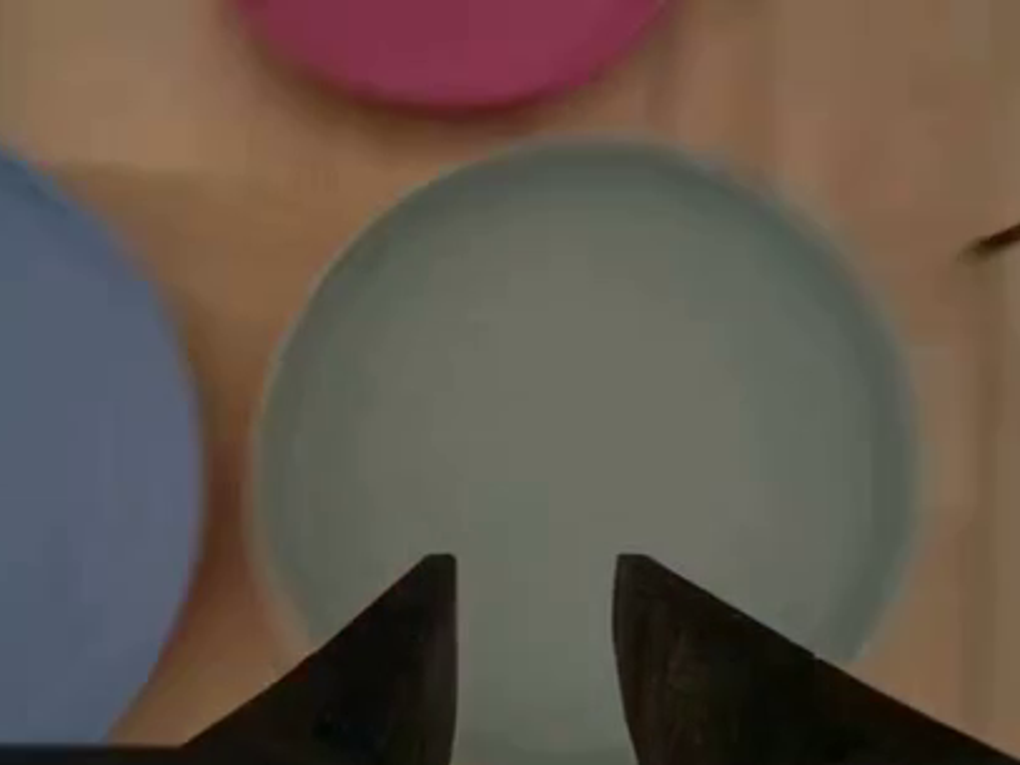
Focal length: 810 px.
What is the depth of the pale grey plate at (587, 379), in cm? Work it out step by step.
Physical size ≈ 18.3 cm
Opposite edges: (303, 624), (861, 288)
Size in the image = sqrt((861 - 303)^2 + (624 - 288)^2) = 651 px
Distance from the camera = focal length * physical size / size in the image = 810 * 18.3 / 651 = 22.8 cm
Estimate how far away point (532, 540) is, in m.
0.235
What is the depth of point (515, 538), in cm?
23.5
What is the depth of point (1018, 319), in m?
0.313
